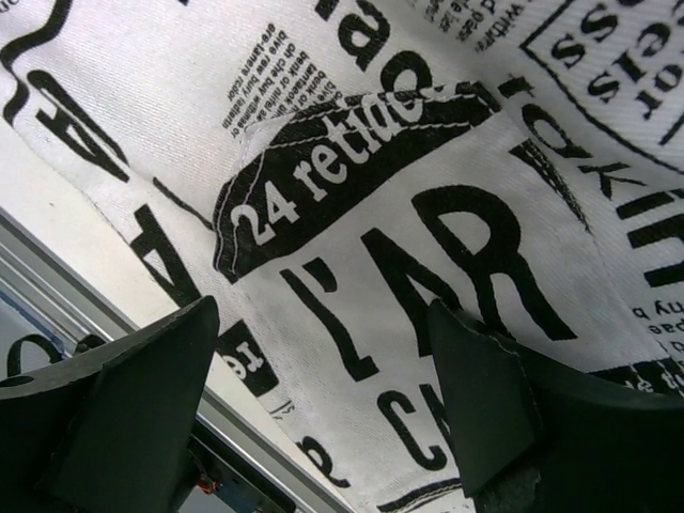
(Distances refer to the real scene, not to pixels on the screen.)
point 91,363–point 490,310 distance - 0.104 m
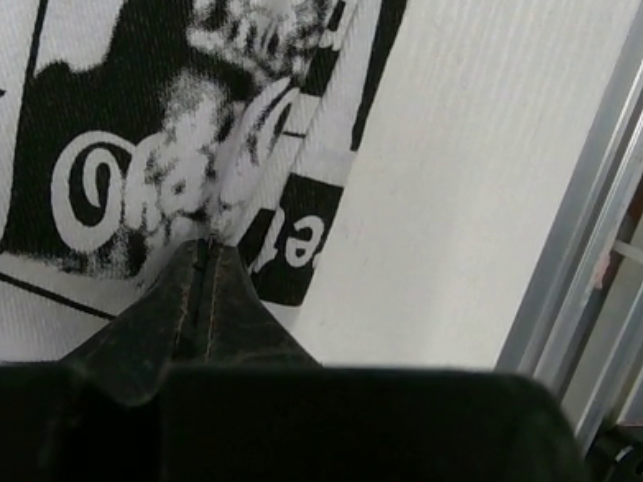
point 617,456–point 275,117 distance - 0.182 m
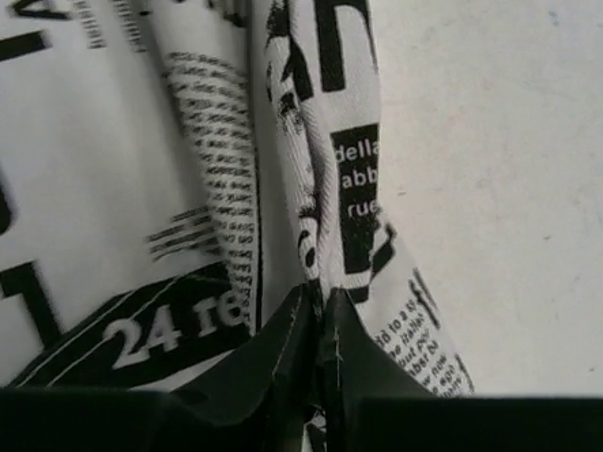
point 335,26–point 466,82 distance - 0.099 m
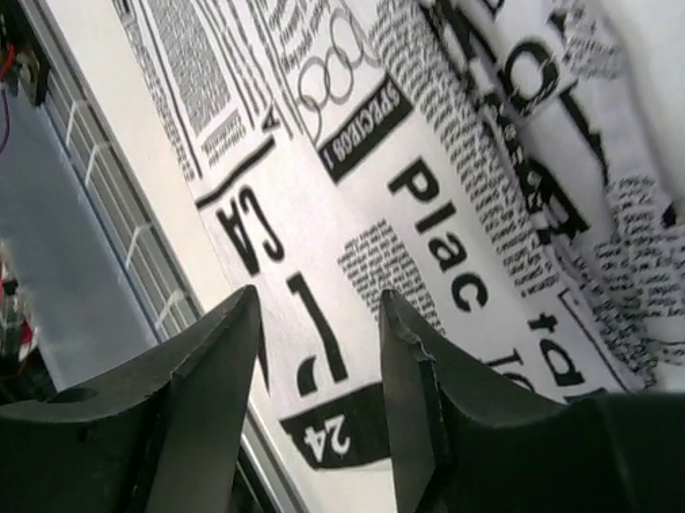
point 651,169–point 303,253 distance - 0.139 m
